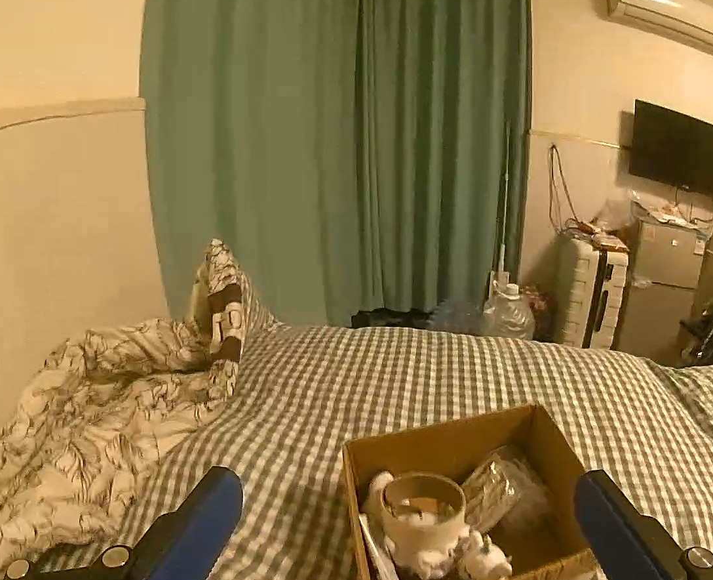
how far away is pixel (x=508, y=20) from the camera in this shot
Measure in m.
about 1.78 m
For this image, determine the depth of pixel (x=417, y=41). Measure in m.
about 1.96 m
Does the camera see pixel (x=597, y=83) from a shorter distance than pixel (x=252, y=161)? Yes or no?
no
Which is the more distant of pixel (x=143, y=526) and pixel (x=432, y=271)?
pixel (x=432, y=271)
